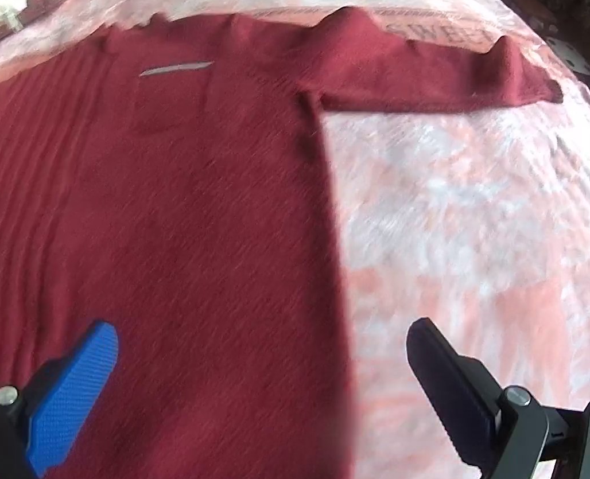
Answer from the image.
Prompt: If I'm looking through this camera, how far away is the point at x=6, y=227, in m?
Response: That's 0.242 m.

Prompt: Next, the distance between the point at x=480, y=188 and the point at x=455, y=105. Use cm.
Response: roughly 10.8 cm

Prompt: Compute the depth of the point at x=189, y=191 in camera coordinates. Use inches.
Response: I'd say 10.2 in.

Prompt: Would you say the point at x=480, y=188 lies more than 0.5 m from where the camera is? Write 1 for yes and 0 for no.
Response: 0

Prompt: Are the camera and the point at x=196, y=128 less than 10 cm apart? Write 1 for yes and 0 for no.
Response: 0

